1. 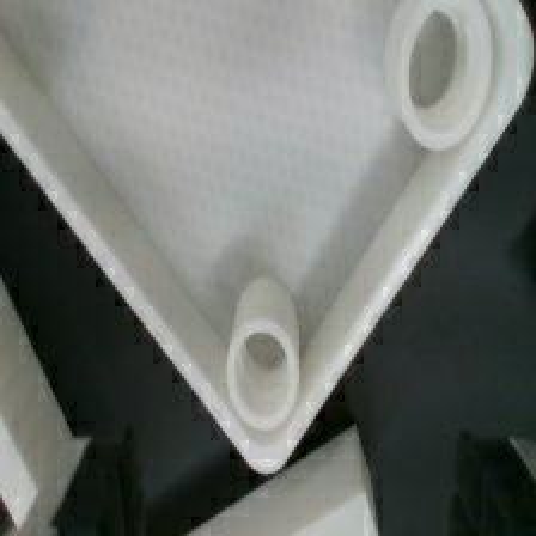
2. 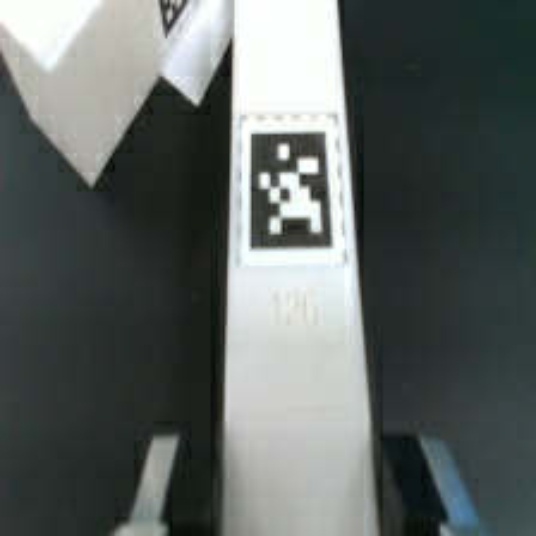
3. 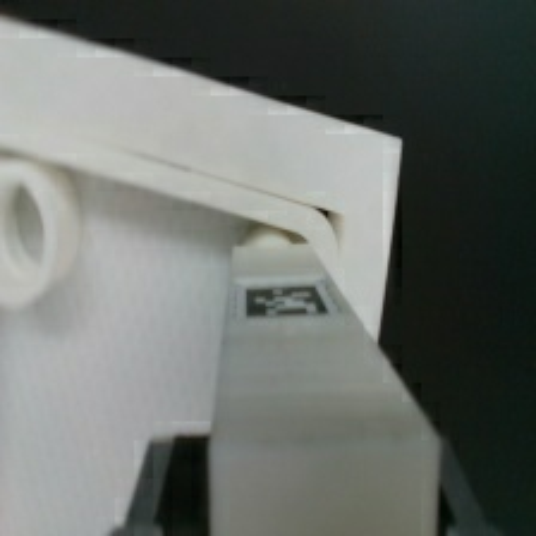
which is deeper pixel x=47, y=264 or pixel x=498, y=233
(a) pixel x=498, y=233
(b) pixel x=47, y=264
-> (a) pixel x=498, y=233
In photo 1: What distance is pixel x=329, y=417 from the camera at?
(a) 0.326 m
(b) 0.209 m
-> (b) 0.209 m
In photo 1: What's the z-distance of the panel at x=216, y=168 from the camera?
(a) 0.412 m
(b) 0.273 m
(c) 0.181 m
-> (c) 0.181 m
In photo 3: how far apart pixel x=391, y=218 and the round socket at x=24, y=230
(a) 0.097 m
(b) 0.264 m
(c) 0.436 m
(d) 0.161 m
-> (d) 0.161 m
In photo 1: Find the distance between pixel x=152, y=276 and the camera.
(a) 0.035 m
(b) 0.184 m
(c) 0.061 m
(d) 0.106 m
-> (b) 0.184 m
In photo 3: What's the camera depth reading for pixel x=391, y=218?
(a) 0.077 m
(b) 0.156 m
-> (b) 0.156 m
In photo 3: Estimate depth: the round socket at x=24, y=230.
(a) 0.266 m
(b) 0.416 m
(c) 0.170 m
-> (c) 0.170 m
